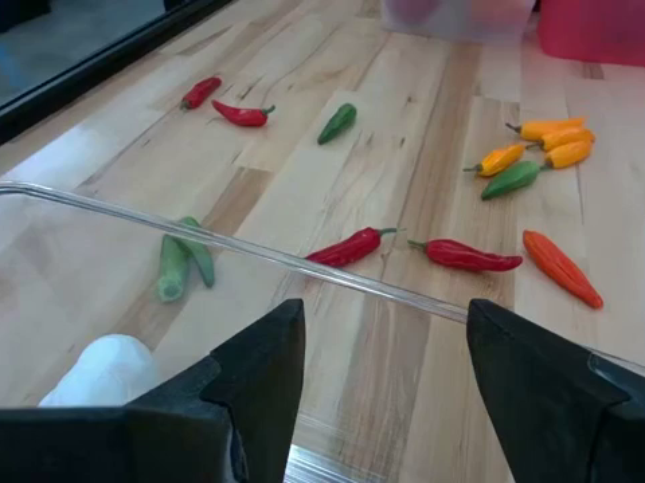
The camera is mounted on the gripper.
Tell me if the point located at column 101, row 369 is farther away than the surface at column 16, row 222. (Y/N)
N

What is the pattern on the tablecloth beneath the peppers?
There is no tablecloth beneath the peppers; they rest directly on a bare wooden surface.

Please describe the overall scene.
Several red, green and orange peppers lie spread across a light wooden surface, with a white rounded object near the lower left. The dark jaws of a gripper extend into the foreground, and the clear edge of a transparent object crosses the view. Part of a translucent container and a red container are visible at the top right.

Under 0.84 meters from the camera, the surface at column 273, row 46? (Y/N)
Y

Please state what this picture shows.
The picture shows a robotic gripper above a wooden surface on which assorted peppers and other vegetable-like items are scattered.

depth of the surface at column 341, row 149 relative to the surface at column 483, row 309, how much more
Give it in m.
0.254

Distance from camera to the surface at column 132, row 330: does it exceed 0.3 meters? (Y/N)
N

